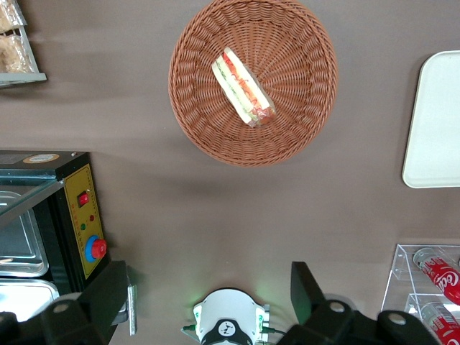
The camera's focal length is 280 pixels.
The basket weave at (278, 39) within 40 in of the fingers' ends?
Yep.
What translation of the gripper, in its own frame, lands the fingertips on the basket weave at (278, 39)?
Right: 3.8 in, up: 9.3 in, forward: 14.6 in.
